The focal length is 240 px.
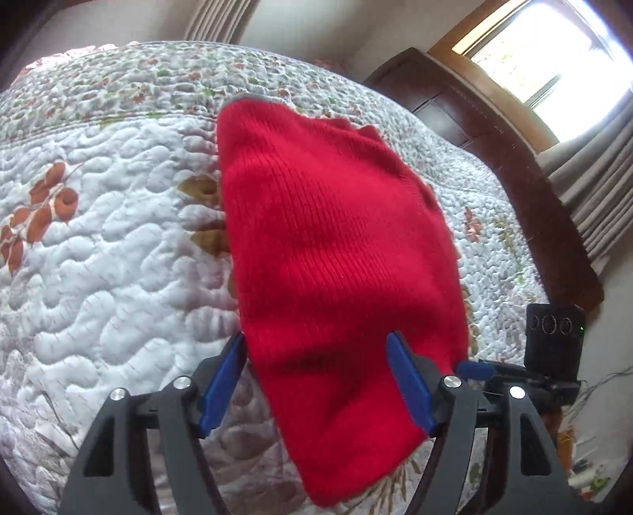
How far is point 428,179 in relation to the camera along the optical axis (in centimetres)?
34.8

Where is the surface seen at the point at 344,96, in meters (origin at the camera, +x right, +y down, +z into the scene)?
(0.037, -0.232, 0.264)

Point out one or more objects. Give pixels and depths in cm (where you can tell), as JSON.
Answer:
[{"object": "quilted floral bedspread", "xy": [111, 246], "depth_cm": 9.4}, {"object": "red knit garment", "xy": [340, 254], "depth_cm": 12.3}, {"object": "bright window", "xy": [554, 52]}]

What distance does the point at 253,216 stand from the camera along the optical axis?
0.118 meters

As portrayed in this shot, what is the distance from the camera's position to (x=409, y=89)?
105.9 centimetres

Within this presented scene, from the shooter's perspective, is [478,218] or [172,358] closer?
[172,358]

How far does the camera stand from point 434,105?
984 millimetres

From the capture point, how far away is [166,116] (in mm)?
133

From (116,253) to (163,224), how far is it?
0.033 meters

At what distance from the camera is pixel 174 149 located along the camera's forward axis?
0.130m

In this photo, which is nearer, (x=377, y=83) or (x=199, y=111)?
(x=199, y=111)

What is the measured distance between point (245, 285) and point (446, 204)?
1.262ft

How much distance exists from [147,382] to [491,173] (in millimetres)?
849

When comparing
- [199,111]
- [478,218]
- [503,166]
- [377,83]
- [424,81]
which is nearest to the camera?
[199,111]

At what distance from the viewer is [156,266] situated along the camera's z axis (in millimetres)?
108

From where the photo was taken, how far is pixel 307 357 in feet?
0.362

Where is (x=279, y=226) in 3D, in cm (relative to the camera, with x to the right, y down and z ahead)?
(-1.8, -2.1, 11.6)

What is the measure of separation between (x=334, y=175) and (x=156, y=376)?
0.504 ft
